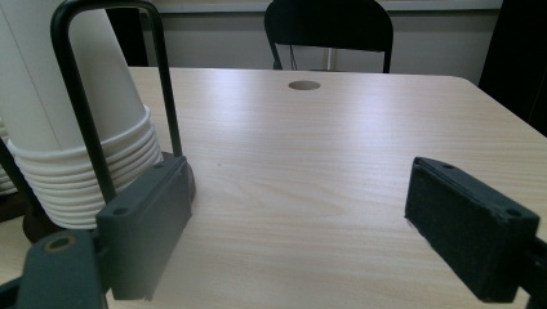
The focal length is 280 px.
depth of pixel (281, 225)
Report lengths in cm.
18 cm
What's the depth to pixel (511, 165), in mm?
234 mm
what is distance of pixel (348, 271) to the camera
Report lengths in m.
0.15 m
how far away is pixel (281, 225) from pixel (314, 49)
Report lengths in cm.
146 cm
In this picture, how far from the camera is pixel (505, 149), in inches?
10 in
